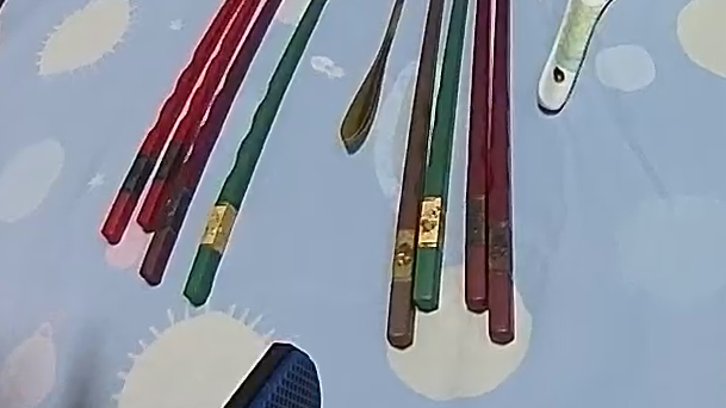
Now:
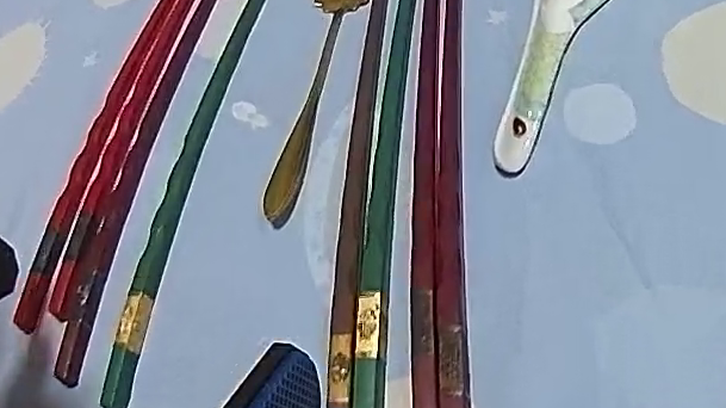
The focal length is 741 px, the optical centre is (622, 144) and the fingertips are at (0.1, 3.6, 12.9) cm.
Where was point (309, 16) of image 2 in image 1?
out of view
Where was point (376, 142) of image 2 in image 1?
[437, 88]
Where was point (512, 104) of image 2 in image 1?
[552, 58]
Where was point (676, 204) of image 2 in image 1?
[687, 136]
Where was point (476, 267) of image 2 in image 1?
[520, 180]
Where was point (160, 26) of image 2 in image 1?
out of view
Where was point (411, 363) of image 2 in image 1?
[464, 253]
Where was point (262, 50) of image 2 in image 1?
[336, 17]
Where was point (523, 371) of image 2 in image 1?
[559, 261]
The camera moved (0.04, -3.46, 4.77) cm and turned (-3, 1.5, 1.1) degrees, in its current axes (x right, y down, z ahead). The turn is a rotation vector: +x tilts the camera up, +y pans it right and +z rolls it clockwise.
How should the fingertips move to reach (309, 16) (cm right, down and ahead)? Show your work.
Match in image 1: out of view, so can't triangulate
Depth: about 26.8 cm
Right of the camera: about -12.2 cm
Down from the camera: about -5.0 cm
From the fingertips = (right, down, depth) - fingertips = (-12.2, -5.0, 26.8) - (0.1, 3.6, 12.9) = (-12.3, -8.6, 13.9) cm
Between the fingers? no
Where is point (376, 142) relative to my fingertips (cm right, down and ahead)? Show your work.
Match in image 1: (437, 88)
Lens distortion: small
With the camera's turn undone = (437, 88) rotated by (3, -1.5, -1.1) degrees = (414, 52)
Parallax in y = 52 - 142 = -90 px
Pixels from centre = 52 - 144 = -92 px
Depth = (focal length * move down - pixels from centre * move ahead) / parallax = (741 * (-3.46) - (-92) * 4.77) / (-90) = (-2563.86 - (-438.84)) / (-90) = -2125.02 / (-90) = 23.6 cm
Right of the camera: about -8.2 cm
Down from the camera: about -0.1 cm
From the fingertips = (right, down, depth) - fingertips = (-8.2, -0.1, 23.6) - (0.1, 3.6, 12.9) = (-8.3, -3.7, 10.7) cm
Between the fingers? no
